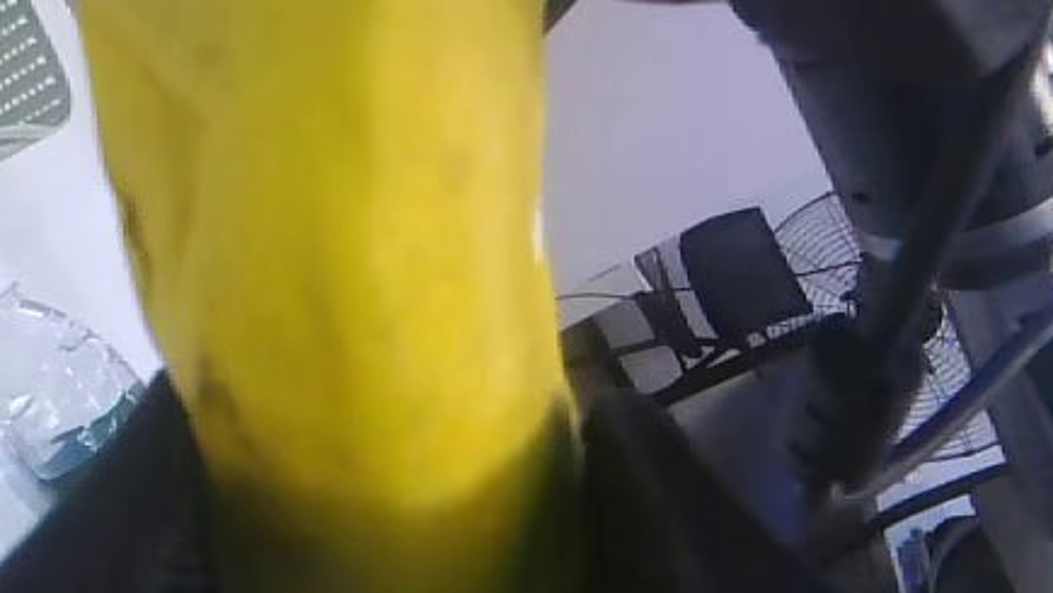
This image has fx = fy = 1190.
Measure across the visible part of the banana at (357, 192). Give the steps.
Physical span: about 3.4 cm
Endpoints: (119, 194), (537, 192)
Span in the image = sqrt((537 - 119)^2 + (194 - 192)^2) = 418 px
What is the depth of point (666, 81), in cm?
164.3
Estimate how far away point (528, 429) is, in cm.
9.6
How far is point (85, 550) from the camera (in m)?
0.09
